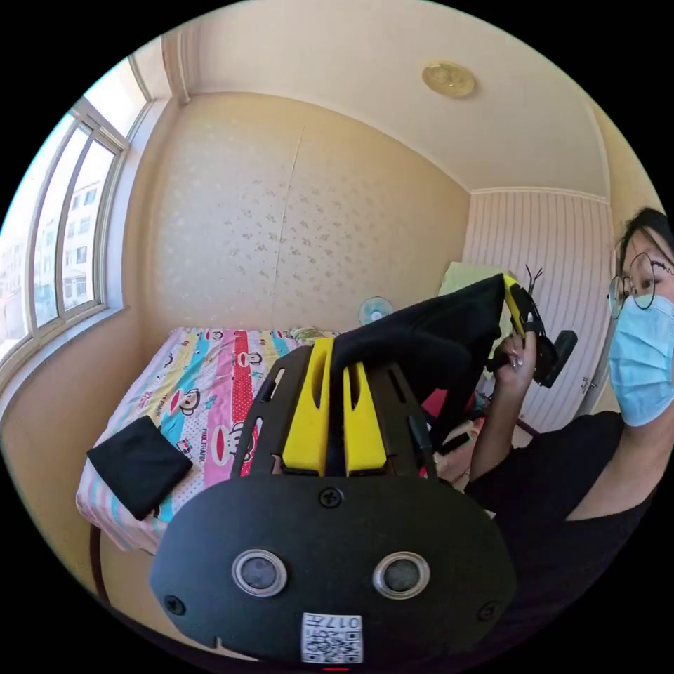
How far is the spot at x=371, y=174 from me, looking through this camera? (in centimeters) In camera coordinates, the spot at x=371, y=174 has a depth of 172.3 centimeters.
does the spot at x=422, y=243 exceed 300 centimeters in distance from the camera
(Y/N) N.
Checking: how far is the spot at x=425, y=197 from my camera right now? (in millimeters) In camera coordinates, the spot at x=425, y=197 has a depth of 2051 millimeters.
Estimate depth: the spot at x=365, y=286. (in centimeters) The estimated depth of the spot at x=365, y=286 from the camera is 222.4 centimeters.
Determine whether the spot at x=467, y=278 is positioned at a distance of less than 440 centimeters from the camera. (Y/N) Y.
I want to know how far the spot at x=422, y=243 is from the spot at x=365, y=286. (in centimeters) The actual distance between the spot at x=422, y=243 and the spot at x=365, y=286 is close to 103.5 centimeters.
